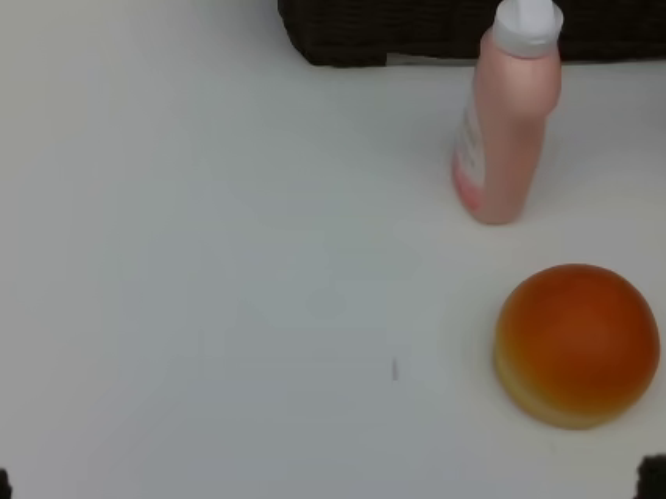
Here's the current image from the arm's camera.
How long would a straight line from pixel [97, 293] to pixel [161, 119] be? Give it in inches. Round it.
5 in
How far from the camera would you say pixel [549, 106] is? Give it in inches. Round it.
17 in
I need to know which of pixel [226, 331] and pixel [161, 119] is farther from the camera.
pixel [161, 119]
